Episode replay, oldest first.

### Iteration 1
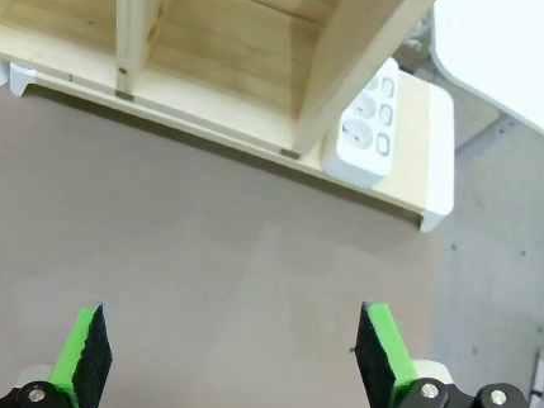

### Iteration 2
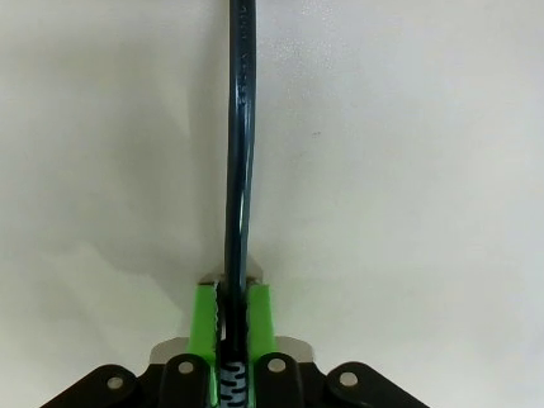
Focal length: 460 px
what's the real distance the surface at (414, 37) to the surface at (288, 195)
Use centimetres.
6.3 centimetres
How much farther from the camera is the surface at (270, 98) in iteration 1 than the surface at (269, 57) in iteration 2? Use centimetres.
38.5 centimetres
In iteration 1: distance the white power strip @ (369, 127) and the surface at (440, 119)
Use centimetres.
16.0 centimetres
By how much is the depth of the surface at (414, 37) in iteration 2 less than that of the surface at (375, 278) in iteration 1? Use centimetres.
42.2 centimetres
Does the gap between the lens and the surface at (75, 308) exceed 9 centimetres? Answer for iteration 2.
yep
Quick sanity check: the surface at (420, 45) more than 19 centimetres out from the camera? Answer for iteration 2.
nope
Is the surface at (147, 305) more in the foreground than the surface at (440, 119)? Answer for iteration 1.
yep
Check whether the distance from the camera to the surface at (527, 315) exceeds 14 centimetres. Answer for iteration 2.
yep
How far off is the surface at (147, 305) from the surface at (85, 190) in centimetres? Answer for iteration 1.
14.3 centimetres
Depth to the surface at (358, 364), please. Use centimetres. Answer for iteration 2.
10.5 centimetres
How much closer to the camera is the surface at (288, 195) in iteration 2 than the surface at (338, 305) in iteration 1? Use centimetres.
38.0 centimetres
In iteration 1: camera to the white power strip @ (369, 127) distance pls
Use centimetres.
50.7 centimetres
